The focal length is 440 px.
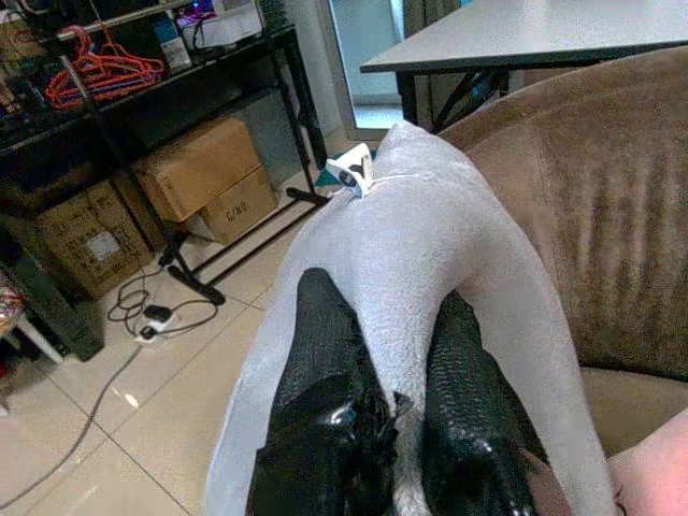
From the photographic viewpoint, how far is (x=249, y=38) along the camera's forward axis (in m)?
1.59

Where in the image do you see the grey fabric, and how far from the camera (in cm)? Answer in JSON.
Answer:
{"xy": [419, 238], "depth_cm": 7.7}

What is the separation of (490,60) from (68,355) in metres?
1.51

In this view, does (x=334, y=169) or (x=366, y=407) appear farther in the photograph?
(x=334, y=169)

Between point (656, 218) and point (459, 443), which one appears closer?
point (459, 443)

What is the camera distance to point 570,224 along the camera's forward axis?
0.52 meters

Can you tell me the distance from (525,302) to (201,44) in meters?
1.78

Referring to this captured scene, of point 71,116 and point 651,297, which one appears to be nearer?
point 651,297

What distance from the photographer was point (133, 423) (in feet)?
3.80

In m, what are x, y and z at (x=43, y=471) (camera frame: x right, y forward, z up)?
(-0.766, 1.110, -0.547)

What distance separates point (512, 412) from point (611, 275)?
1.776 feet

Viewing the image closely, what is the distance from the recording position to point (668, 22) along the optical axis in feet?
2.02

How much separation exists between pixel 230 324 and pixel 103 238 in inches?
25.84

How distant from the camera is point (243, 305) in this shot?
1.42 m

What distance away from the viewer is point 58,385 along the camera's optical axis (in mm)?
1340

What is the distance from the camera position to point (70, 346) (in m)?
1.36

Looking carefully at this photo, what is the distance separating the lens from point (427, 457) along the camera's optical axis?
0.199ft

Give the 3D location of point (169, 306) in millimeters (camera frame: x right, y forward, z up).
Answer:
(-610, 1512, -180)
